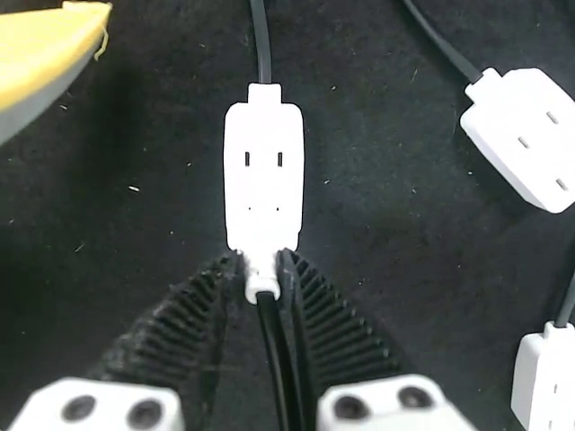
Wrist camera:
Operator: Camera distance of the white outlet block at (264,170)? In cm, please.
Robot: 14.7 cm
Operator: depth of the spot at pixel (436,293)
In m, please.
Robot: 0.187 m
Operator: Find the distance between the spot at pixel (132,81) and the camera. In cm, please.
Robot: 15.4 cm
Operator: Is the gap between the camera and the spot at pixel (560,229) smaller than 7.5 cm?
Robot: no
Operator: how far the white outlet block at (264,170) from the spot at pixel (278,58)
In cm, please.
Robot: 4.2 cm
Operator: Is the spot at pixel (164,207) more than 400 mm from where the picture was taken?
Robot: no
